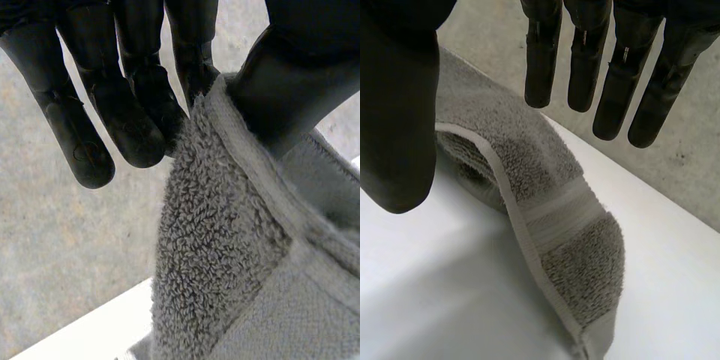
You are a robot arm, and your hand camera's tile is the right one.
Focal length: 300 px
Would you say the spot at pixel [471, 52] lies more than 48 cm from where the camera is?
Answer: Yes.
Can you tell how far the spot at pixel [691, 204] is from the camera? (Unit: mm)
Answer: The depth is 536 mm.
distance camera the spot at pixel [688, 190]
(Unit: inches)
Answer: Its depth is about 21.1 in.
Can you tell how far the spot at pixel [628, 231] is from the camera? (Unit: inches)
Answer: The depth is 15.3 in.
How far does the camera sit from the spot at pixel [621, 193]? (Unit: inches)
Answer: 18.6 in from the camera.
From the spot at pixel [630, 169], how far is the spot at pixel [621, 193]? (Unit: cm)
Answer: That's roughly 12.8 cm.
